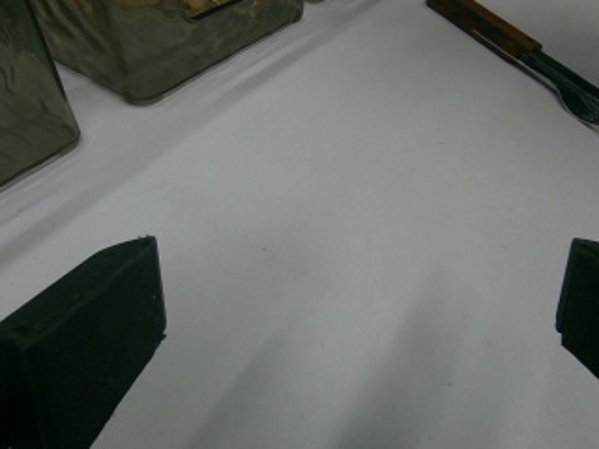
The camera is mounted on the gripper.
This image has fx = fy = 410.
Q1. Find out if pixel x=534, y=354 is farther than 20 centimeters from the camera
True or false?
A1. False.

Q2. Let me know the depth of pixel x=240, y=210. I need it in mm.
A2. It's about 169 millimeters away.

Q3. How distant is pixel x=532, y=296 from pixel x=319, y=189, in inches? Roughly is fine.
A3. Roughly 4 inches in a straight line.

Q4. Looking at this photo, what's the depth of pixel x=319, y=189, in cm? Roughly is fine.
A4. 18 centimeters.

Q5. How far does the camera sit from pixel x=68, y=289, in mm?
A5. Estimated at 69 millimeters.

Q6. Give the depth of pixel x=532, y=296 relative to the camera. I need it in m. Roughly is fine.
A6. I'd say 0.15 meters.

